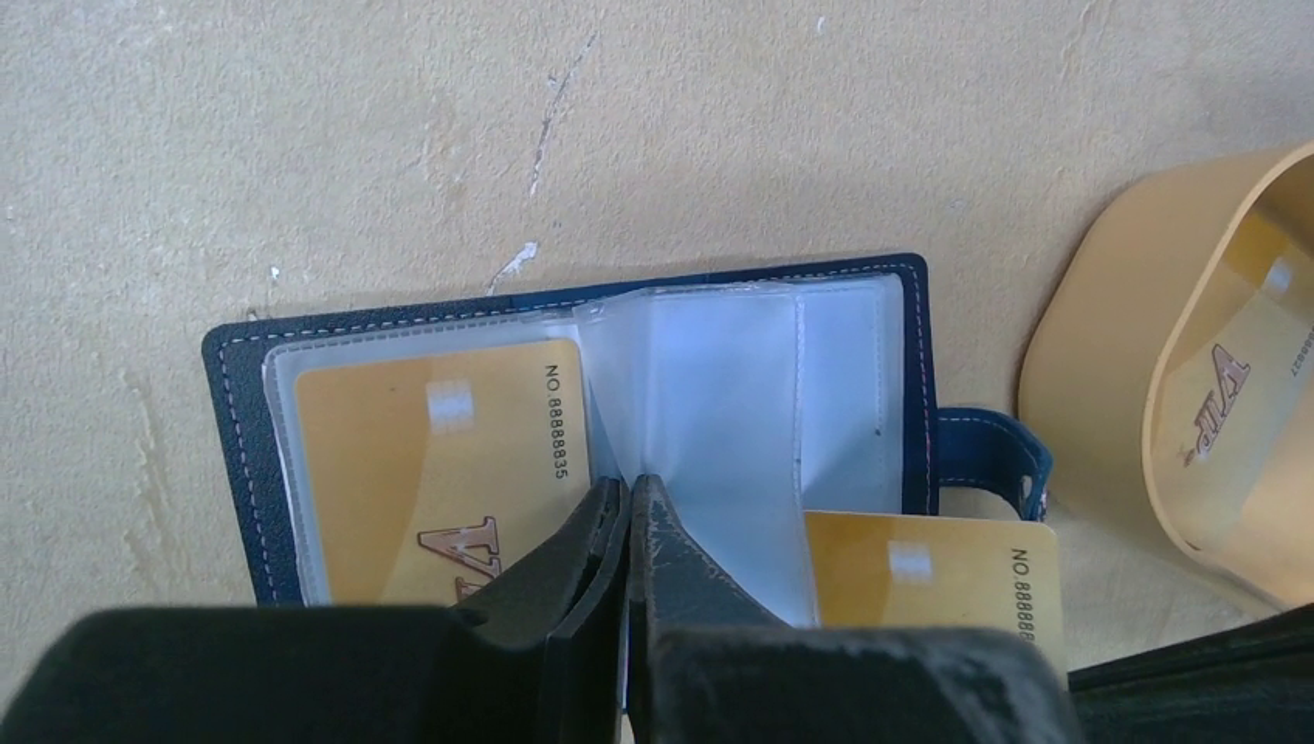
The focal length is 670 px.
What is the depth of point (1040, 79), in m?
0.169
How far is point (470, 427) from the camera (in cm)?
13.6
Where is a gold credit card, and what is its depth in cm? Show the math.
Pixel: (445, 442)
Endpoints: (311, 495), (588, 461)
Size in pixels = √((588 - 311)² + (495 - 461)²) = 279 px
Real size ≈ 5.6 cm
Depth = focal length × real size / size in pixels = 670 × 5.6 / 279 = 13.4 cm
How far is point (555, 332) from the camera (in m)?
0.139
